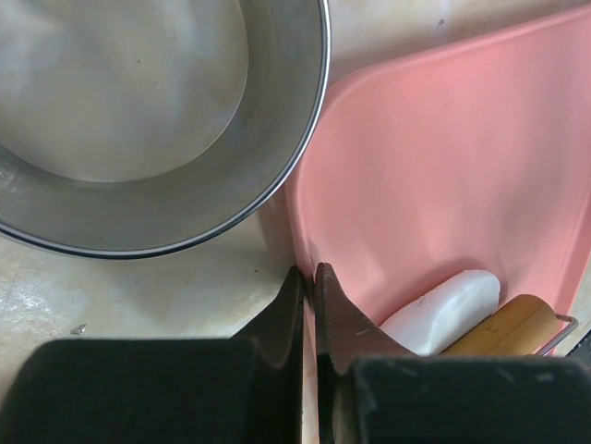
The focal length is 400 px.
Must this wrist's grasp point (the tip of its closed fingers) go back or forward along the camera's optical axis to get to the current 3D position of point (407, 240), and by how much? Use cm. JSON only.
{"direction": "forward", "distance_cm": 2.8}

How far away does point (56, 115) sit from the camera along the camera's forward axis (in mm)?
93

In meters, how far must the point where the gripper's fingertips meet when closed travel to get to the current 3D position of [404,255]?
0.054

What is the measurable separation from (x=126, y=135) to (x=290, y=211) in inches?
2.21

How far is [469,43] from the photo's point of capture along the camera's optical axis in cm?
14.3

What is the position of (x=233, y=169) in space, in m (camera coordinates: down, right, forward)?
(-0.013, -0.015, 0.101)

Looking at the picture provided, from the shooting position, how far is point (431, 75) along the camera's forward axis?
0.466 feet

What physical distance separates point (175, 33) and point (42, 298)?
0.077 meters

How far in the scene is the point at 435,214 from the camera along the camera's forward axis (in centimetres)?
18.0

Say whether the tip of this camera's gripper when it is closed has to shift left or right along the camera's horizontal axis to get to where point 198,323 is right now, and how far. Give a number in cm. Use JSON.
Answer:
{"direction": "left", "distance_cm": 4.0}

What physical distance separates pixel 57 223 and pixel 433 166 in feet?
0.449

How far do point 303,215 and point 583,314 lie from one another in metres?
0.384

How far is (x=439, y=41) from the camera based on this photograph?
5.48 inches

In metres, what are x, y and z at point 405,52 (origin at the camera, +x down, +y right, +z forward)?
(-0.058, 0.038, 0.134)

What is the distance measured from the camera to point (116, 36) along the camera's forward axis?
91mm

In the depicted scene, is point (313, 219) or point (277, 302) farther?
point (313, 219)

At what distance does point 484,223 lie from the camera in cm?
20.5

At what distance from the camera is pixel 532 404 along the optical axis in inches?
1.18

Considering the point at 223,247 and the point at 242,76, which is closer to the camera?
the point at 242,76

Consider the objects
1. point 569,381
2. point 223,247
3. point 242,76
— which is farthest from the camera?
point 223,247

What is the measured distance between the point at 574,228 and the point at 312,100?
27.5 cm

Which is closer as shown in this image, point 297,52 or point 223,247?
point 297,52

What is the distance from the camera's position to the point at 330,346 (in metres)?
0.076

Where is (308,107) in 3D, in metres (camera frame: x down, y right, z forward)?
(-0.024, 0.003, 0.085)

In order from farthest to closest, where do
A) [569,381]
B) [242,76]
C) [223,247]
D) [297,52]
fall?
[223,247] → [242,76] → [297,52] → [569,381]

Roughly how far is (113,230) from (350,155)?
0.272 ft

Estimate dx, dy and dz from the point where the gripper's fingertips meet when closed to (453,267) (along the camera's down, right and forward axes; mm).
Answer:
(5, 78, 60)
